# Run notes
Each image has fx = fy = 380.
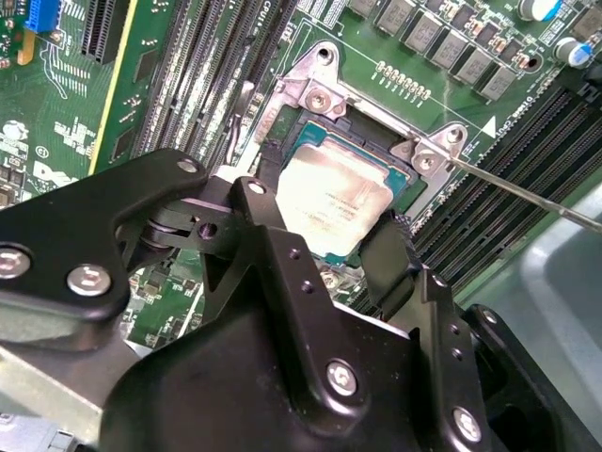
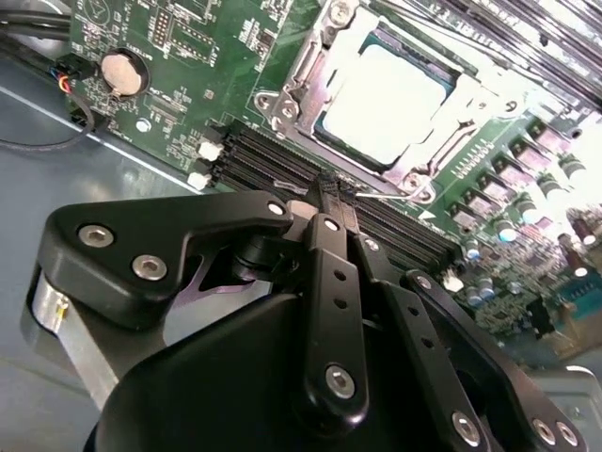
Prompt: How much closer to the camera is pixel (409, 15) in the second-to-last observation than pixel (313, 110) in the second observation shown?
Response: 2.2 inches.

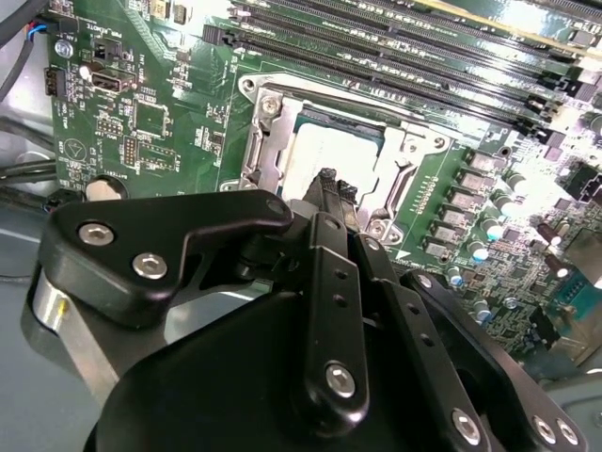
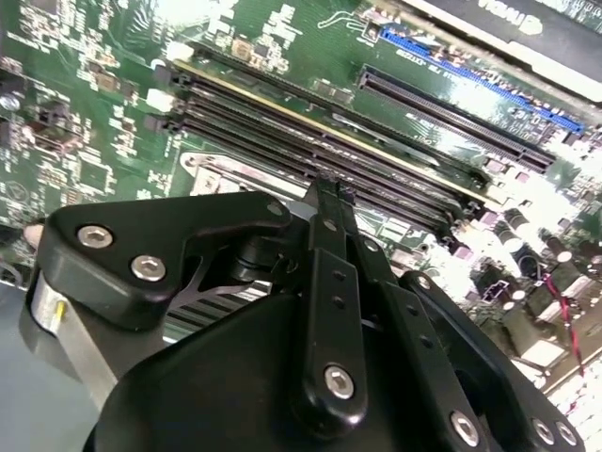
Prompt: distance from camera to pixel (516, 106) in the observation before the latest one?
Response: 6.5 inches.

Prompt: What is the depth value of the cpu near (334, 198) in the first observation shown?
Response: 5.8 inches.

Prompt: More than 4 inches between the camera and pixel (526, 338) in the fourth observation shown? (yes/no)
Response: Yes.

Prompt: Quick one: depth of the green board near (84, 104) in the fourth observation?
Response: 6.8 inches.

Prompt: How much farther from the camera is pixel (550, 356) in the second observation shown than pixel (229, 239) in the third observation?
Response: 4.5 inches.

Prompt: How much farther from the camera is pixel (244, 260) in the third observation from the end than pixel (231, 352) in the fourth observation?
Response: 1.6 inches.

